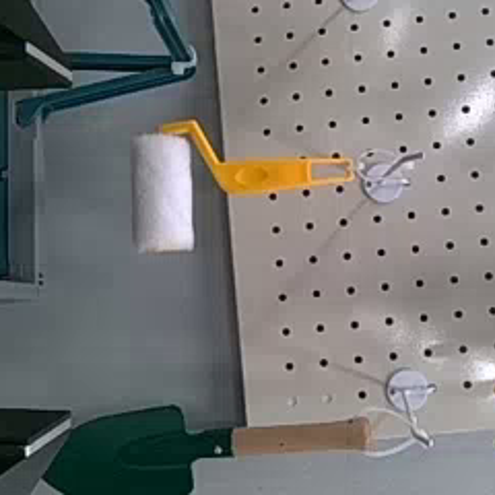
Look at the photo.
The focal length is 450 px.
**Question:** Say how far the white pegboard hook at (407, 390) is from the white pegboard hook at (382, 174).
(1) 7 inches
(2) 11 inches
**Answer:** 1

